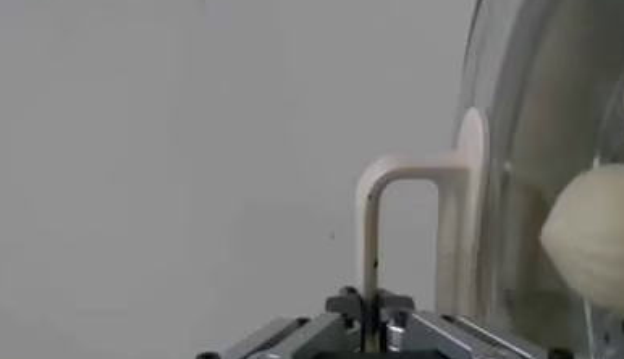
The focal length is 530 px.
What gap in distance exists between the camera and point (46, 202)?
1.829ft

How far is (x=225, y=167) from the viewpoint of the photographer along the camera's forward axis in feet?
1.76

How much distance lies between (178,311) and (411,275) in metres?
0.25

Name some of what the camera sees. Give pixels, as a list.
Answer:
- steamer [577,68]

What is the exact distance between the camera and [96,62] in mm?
532

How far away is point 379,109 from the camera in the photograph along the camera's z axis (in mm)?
521

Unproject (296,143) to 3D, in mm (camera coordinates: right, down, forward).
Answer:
(-14, -36, 530)

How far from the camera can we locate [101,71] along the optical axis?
0.53m

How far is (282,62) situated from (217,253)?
20.5cm

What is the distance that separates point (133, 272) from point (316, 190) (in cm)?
21.1

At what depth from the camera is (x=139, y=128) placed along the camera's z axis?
0.54m

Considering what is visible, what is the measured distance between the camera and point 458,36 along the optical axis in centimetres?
50.6

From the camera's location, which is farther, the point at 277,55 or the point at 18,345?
the point at 18,345

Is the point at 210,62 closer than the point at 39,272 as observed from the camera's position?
Yes

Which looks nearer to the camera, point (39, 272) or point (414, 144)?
point (414, 144)

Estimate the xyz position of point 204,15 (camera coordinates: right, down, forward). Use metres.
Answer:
(-0.102, -0.157, 0.514)

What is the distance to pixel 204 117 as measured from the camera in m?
0.53

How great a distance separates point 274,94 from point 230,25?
0.255 feet
